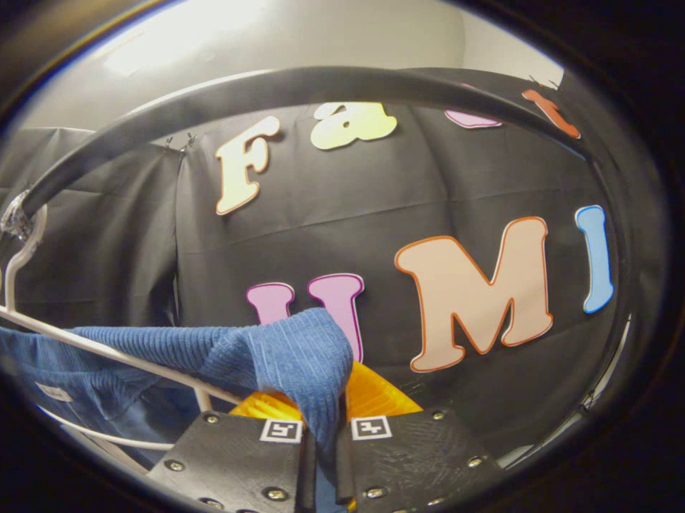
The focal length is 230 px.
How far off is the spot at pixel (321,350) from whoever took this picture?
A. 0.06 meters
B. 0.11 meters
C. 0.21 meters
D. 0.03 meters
B.
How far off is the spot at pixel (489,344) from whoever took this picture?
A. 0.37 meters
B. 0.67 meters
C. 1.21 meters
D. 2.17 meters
A.
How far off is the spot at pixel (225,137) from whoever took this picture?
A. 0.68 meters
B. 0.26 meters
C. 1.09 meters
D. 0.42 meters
A.
